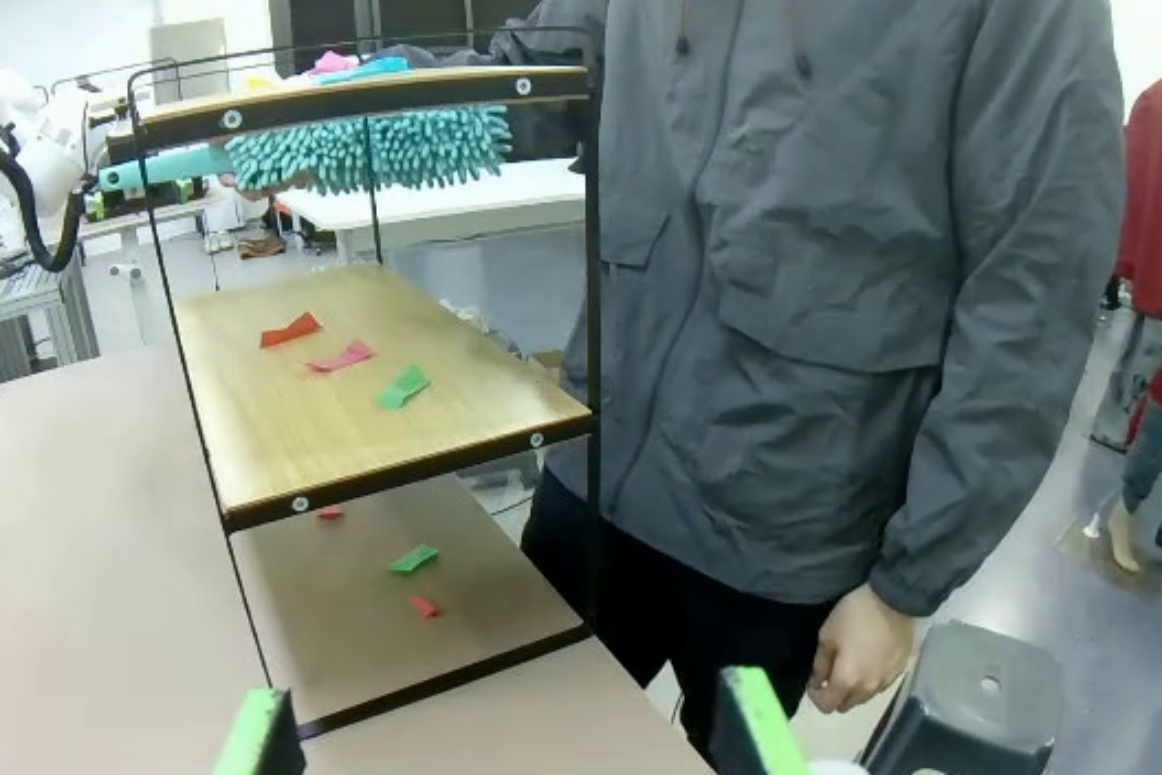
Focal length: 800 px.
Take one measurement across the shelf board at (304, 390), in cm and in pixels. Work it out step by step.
Real span: about 20.2 cm
Edge pixels: (199, 419), (492, 339)
Span in pixels = sqrt((492 - 199)^2 + (419 - 339)^2) = 304 px
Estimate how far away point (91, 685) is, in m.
0.487
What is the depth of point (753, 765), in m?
0.114
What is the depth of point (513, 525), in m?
2.229
